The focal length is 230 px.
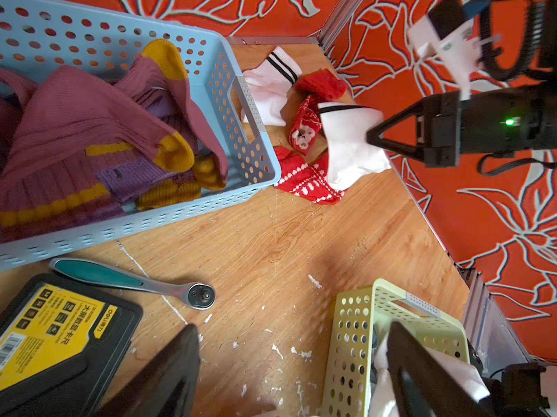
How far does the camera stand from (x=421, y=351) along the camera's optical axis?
0.245 feet

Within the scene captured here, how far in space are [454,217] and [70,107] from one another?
76.6 centimetres

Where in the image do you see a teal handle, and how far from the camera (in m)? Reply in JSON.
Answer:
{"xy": [127, 280], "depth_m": 0.242}

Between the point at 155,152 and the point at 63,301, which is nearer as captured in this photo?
the point at 63,301

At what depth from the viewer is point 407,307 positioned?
40.6 cm

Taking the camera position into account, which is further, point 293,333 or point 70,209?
point 293,333

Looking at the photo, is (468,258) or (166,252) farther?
(468,258)

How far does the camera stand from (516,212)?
504 mm

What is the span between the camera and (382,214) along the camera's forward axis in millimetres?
493

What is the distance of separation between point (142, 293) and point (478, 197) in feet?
2.312

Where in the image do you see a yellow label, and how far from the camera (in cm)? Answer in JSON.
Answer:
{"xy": [37, 343], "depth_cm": 19.1}

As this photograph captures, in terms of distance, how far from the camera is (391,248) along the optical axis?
0.469m

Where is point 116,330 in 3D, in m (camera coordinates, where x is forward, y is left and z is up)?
(0.214, 0.140, -0.098)

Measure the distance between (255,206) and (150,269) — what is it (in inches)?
5.93

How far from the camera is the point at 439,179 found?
0.591 metres

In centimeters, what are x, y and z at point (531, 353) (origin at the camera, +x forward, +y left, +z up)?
(60.1, -68.3, -36.7)

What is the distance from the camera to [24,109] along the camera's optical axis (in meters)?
0.199

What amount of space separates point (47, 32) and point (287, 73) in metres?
0.356

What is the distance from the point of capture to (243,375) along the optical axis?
272 millimetres
